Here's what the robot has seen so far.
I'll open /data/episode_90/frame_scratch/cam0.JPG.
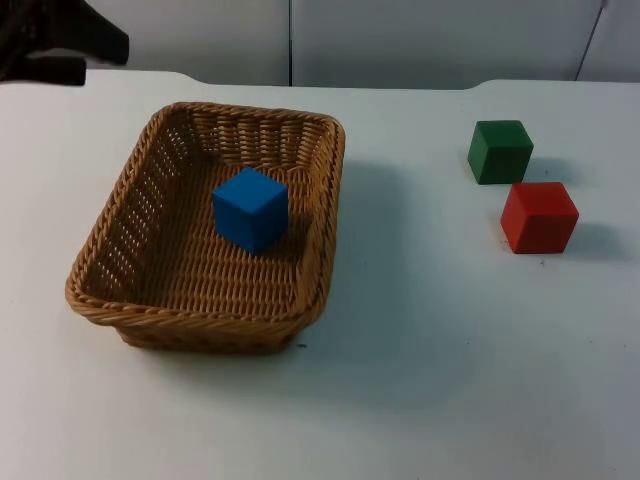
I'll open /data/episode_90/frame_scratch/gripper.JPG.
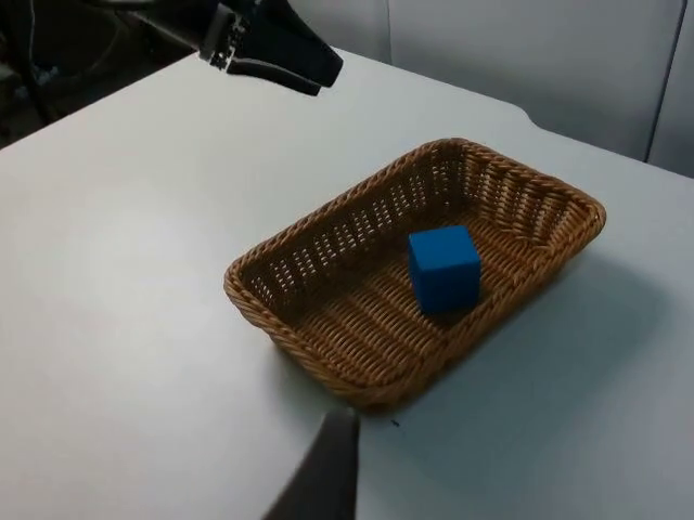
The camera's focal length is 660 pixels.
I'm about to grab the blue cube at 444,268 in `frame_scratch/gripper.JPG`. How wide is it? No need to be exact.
60 mm.

